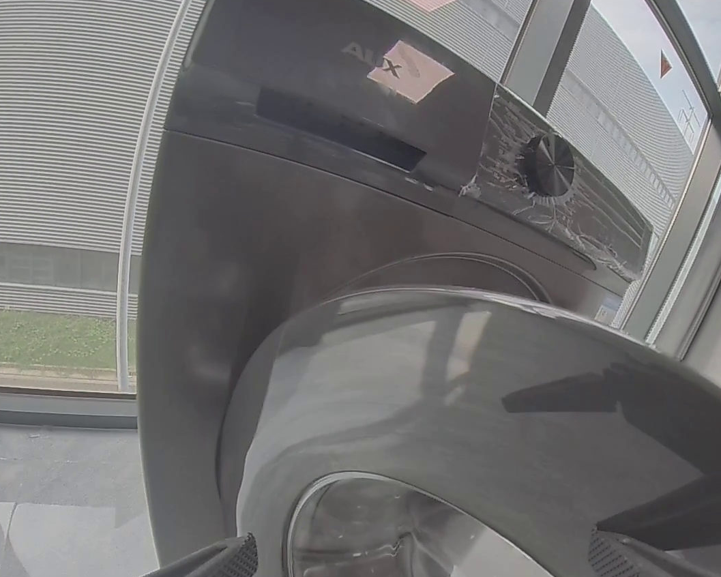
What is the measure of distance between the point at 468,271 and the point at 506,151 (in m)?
0.109

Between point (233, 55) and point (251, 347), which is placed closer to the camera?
point (233, 55)

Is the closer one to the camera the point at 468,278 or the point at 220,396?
the point at 220,396

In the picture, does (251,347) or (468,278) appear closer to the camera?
(251,347)

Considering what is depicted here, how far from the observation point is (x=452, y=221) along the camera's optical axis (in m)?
0.285

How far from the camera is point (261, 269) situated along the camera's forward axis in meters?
0.246

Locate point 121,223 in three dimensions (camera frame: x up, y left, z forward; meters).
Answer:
(0.164, 0.538, 0.746)

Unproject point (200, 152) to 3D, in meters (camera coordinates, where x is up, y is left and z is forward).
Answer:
(0.083, 0.096, 0.206)

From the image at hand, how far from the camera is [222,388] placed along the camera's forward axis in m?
0.263

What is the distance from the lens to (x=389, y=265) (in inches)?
11.08

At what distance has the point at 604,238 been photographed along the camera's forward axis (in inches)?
14.23

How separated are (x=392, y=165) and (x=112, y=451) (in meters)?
0.925

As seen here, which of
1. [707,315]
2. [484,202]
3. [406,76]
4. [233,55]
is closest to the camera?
[233,55]

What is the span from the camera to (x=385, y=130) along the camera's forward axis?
0.761 ft

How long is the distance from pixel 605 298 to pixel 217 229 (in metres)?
0.468

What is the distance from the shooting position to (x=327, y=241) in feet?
0.839

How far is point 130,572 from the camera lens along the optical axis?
1.522ft

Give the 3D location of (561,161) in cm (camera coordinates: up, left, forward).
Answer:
(12.7, -18.1, 29.8)

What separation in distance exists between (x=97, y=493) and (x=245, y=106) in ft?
2.743

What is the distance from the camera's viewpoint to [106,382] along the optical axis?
821 mm

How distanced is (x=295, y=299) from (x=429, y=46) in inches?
8.18

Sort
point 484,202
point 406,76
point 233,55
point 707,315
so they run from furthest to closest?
point 707,315 → point 484,202 → point 406,76 → point 233,55

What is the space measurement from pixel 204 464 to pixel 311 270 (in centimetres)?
19.3
